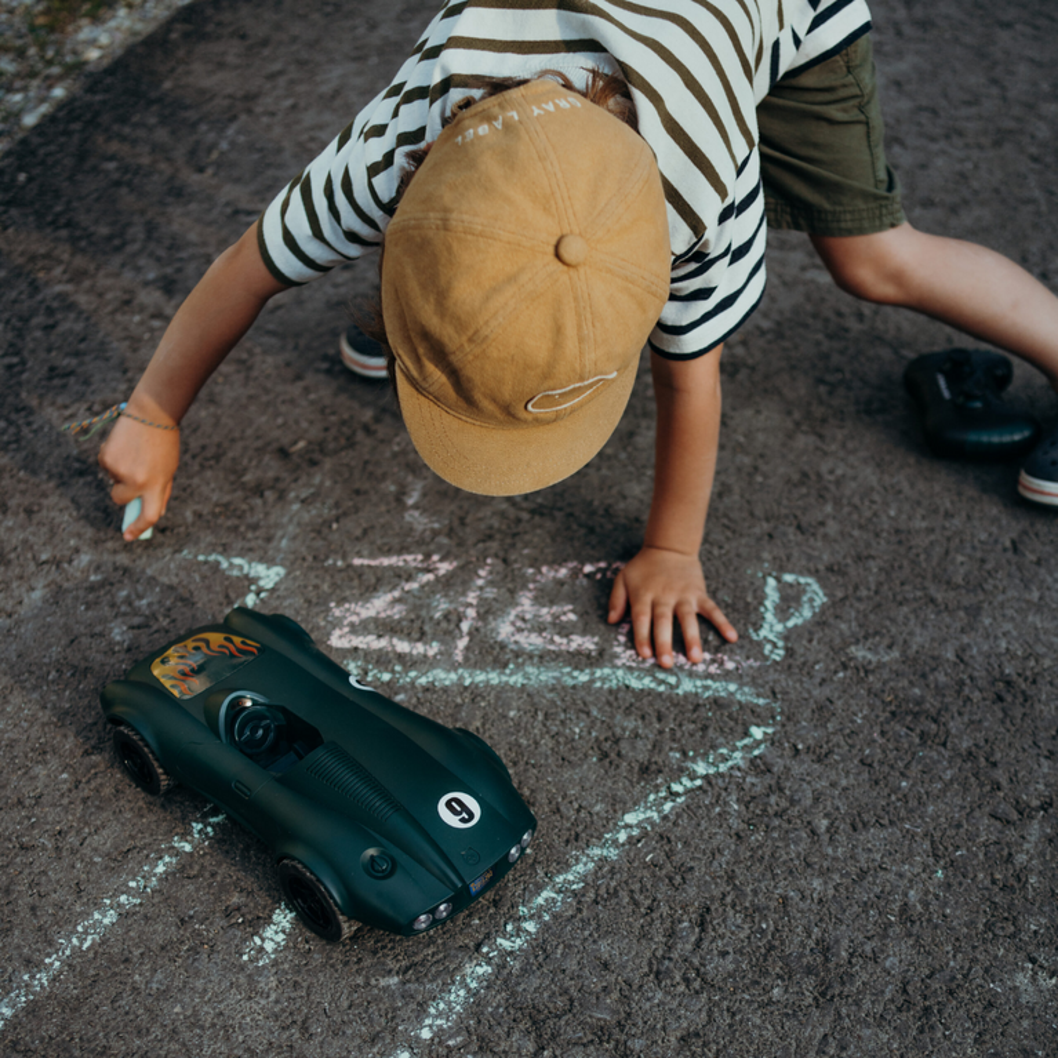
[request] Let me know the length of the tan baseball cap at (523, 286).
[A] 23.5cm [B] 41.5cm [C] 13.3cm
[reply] A
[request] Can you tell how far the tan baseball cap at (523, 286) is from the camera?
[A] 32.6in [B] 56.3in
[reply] A
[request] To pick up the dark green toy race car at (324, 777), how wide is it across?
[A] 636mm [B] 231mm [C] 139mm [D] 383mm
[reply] C
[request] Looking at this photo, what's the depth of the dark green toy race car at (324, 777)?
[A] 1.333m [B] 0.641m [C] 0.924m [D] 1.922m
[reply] C
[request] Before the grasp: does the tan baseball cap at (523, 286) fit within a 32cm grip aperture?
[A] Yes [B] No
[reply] A
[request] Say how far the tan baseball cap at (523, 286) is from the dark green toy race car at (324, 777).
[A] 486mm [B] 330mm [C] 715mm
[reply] B
